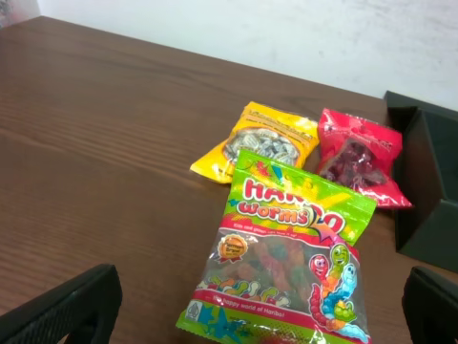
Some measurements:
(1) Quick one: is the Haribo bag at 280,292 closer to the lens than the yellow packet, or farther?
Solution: closer
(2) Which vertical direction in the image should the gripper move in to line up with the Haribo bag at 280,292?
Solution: down
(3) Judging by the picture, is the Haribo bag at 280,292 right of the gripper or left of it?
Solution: right
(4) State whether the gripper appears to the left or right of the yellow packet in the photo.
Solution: left
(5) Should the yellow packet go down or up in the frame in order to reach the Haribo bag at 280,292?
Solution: down
